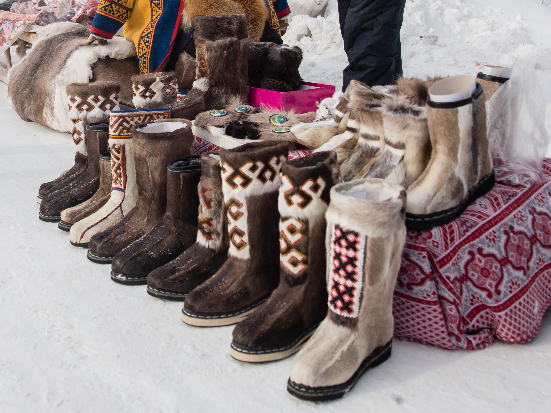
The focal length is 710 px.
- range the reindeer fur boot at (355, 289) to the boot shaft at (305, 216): 0.15 metres
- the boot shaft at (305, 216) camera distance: 1.20 metres
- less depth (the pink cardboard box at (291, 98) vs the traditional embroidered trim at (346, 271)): the traditional embroidered trim
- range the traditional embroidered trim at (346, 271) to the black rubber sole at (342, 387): 0.19 metres
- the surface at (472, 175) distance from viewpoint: 1.26 metres
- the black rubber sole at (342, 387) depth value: 1.13 metres
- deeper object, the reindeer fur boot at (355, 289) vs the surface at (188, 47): the surface at (188, 47)
